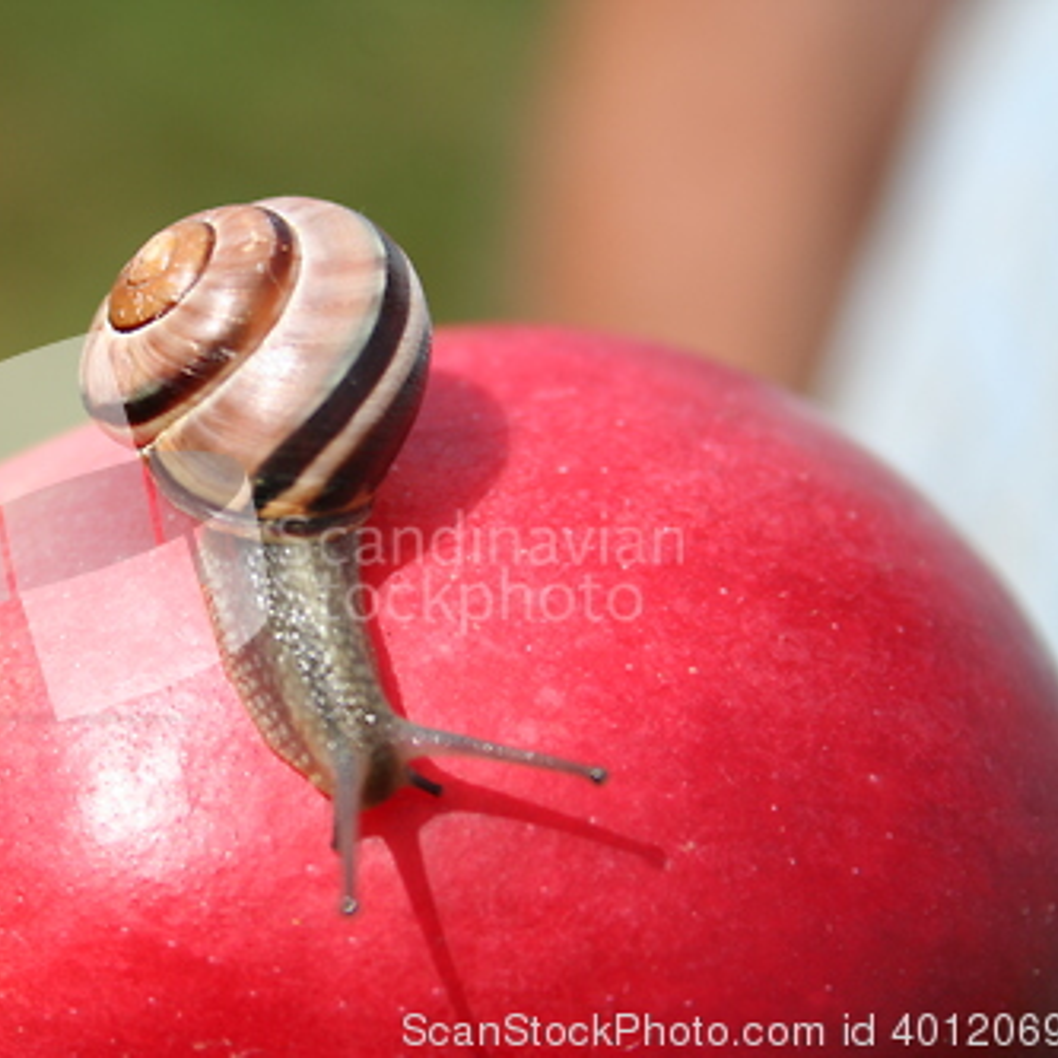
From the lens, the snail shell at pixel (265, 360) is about 13.4 cm away.
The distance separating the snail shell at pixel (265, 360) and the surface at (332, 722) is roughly 2.2 cm.
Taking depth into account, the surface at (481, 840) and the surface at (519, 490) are 2.2 cm apart.
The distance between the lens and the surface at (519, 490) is 13.7 cm.
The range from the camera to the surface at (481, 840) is 12.6 cm.
